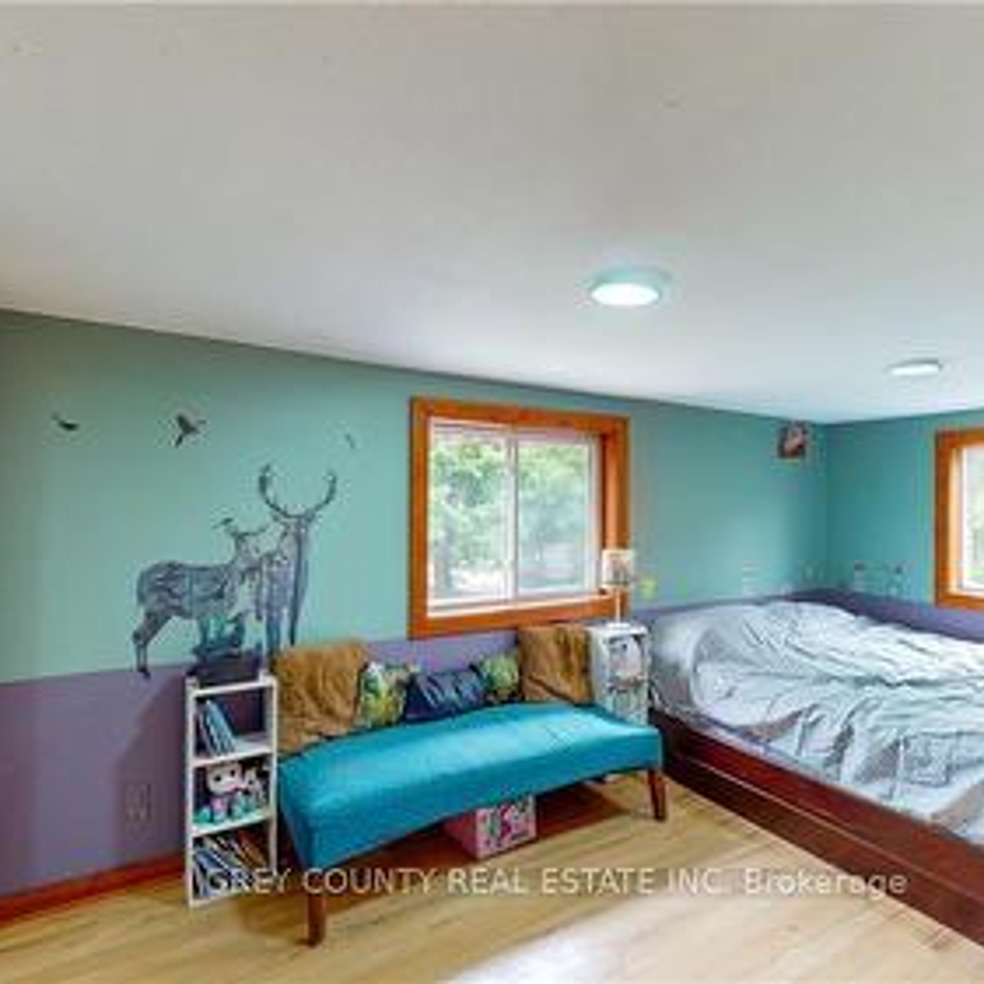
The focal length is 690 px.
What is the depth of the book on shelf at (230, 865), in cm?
260.1
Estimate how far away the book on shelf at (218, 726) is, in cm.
260.5
